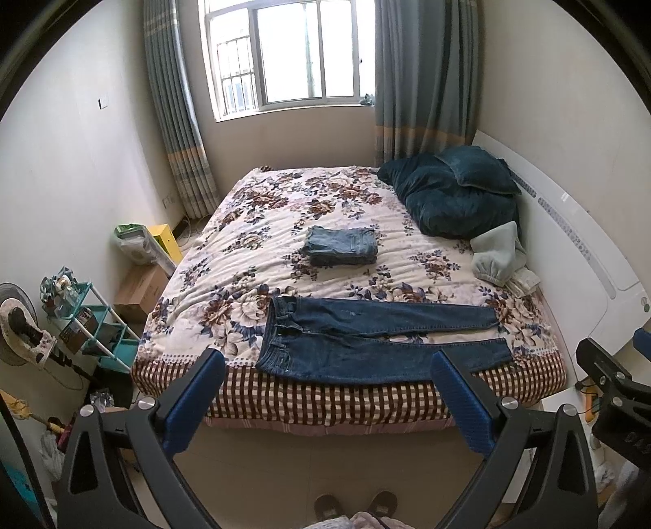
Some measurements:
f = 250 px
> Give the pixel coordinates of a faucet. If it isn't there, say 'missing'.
missing
> Estimate depth: point 502,367. No need to be exact.
68 cm.
> Can you see a floral quilt? Yes or no?
Yes.
